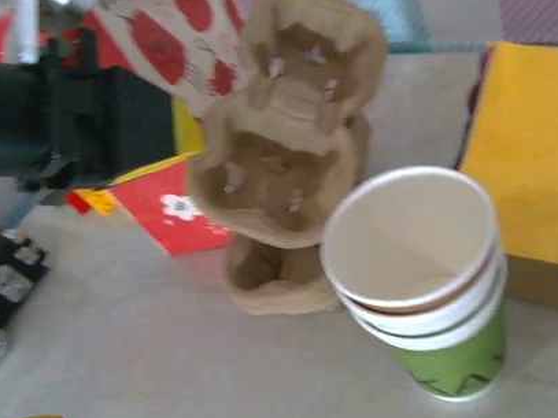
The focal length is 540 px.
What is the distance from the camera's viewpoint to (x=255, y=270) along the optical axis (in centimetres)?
43.9

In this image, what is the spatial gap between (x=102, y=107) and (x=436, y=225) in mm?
184

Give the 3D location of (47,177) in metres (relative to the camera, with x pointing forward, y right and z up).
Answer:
(0.285, -0.118, 0.016)

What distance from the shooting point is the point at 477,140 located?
0.434 metres

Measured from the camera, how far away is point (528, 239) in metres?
0.346

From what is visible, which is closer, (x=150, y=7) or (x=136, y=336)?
(x=150, y=7)

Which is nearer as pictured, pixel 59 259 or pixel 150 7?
pixel 150 7

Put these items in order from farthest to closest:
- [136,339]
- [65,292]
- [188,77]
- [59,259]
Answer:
[59,259]
[65,292]
[136,339]
[188,77]

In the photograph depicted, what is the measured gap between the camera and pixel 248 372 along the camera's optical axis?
0.427 meters

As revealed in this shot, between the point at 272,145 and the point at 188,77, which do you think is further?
the point at 188,77

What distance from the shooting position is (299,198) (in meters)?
0.383

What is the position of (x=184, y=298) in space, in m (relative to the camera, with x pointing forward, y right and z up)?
(0.516, -0.089, -0.085)

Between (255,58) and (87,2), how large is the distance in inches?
5.00

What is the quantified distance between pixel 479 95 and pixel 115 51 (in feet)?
0.931

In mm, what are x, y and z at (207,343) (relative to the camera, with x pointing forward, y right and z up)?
(466, -61, -117)

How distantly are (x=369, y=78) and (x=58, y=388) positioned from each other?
397 mm

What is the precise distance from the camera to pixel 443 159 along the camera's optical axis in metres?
0.488

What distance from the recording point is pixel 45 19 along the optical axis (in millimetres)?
298

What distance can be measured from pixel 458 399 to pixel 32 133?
288 mm

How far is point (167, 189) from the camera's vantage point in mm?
492

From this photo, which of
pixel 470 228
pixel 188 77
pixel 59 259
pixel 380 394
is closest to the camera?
pixel 470 228

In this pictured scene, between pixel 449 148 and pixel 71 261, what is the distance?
17.36 inches

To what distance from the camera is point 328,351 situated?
406 mm
